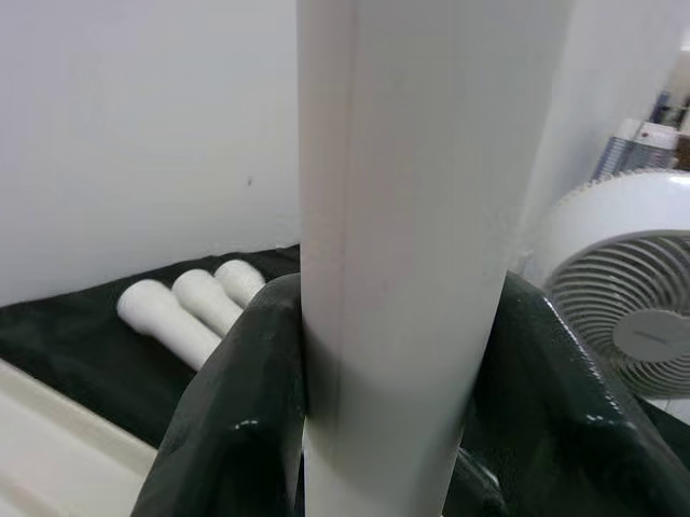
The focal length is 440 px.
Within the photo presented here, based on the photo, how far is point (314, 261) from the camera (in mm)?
68

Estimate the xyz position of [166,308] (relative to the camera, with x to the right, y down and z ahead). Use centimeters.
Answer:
(-18.4, 5.0, 43.5)

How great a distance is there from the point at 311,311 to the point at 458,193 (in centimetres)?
3.0

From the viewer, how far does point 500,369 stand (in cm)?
7.0

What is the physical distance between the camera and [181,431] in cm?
5.9

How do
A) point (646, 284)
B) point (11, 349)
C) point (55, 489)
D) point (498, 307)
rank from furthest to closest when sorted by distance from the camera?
point (646, 284) > point (11, 349) > point (55, 489) > point (498, 307)

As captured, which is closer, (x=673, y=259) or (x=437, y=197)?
(x=437, y=197)

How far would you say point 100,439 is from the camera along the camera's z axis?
0.32 metres

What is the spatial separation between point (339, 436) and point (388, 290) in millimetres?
32

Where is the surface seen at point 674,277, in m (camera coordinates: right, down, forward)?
(0.360, 0.021, 0.483)

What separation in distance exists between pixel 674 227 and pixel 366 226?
0.55 m

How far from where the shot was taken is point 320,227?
0.211 ft

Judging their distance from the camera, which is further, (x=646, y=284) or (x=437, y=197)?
(x=646, y=284)

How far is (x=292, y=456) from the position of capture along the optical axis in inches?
2.49

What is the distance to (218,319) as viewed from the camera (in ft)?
1.45

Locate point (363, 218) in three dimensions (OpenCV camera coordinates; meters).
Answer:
(0.002, -0.006, 0.060)

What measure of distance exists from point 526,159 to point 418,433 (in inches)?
1.89

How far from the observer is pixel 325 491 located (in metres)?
0.09

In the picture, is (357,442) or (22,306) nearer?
(357,442)

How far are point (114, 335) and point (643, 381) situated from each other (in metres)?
0.61

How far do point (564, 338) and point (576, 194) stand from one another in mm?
581

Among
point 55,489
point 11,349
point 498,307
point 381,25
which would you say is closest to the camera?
point 381,25

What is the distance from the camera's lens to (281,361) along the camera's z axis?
2.49 inches
